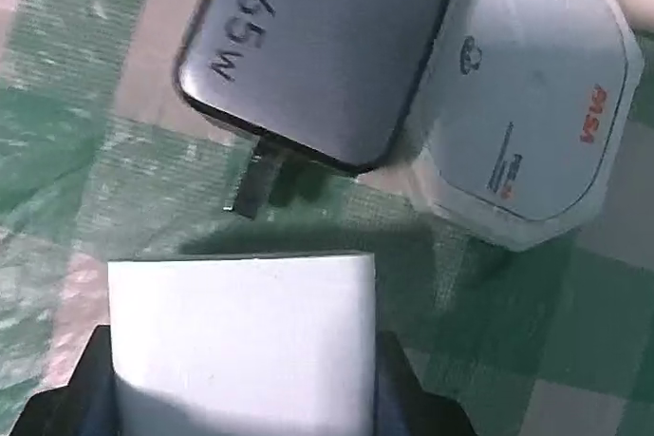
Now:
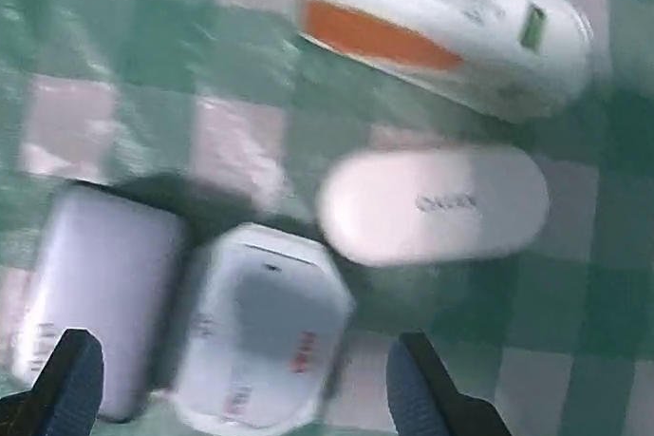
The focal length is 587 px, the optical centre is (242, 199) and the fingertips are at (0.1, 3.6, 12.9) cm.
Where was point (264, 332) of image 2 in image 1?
[546, 77]
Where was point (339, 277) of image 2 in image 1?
[627, 25]
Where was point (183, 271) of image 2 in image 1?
out of view
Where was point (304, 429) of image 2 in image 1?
[570, 240]
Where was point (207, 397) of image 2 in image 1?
[467, 163]
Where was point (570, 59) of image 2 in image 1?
out of view
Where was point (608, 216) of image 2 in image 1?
out of view
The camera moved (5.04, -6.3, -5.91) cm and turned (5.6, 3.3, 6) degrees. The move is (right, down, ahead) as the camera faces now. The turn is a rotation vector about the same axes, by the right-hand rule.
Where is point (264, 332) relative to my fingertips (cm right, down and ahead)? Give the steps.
Same point in image 1: (546, 77)
Lens distortion: too large to triangulate
Depth by eye ≈ 17.9 cm
Right of the camera = (x - centre x) * depth / focal length = (264 - 242) * 17.9 / 587 = 0.7 cm
Down from the camera = (y - centre y) * depth / focal length = (332 - 199) * 17.9 / 587 = 4.1 cm
Offset = (right, down, depth) - fingertips = (0.7, 4.1, 17.9) - (0.1, 3.6, 12.9) = (0.6, 0.5, 5.0) cm
Between the fingers? no
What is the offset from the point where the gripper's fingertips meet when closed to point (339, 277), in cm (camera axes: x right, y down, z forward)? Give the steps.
Same point in image 1: (627, 25)
Lens distortion: too large to triangulate
Depth by eye ≈ 18.1 cm
Right of the camera = (x - centre x) * depth / focal length = (339 - 242) * 18.1 / 587 = 3.0 cm
Down from the camera = (y - centre y) * depth / focal length = (277 - 199) * 18.1 / 587 = 2.4 cm
Offset = (right, down, depth) - fingertips = (3.0, 2.4, 18.1) - (0.1, 3.6, 12.9) = (2.9, -1.2, 5.2) cm
Between the fingers? no
